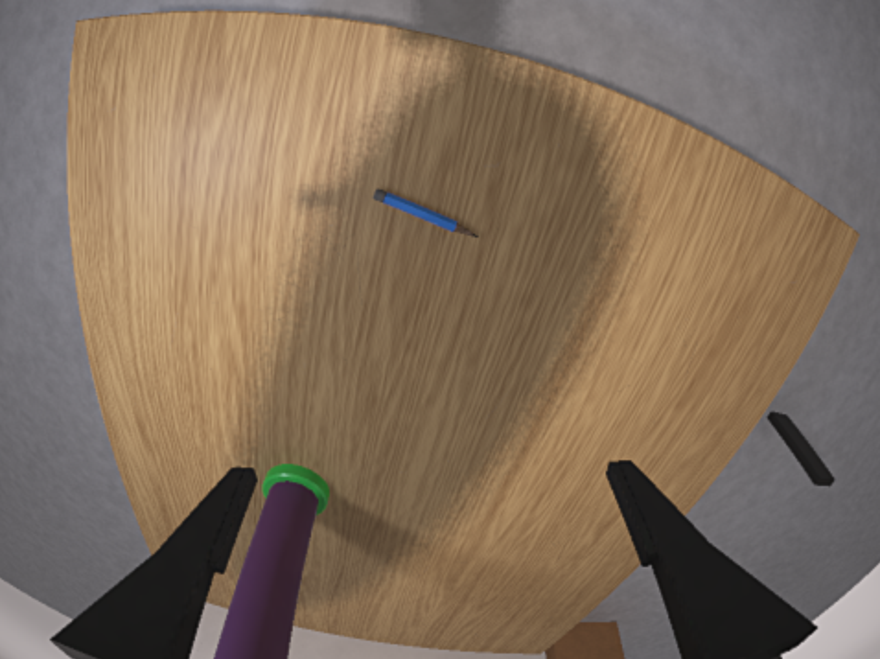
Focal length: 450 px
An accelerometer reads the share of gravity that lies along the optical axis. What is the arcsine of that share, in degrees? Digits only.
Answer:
61
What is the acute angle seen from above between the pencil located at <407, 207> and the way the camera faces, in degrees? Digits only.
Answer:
66
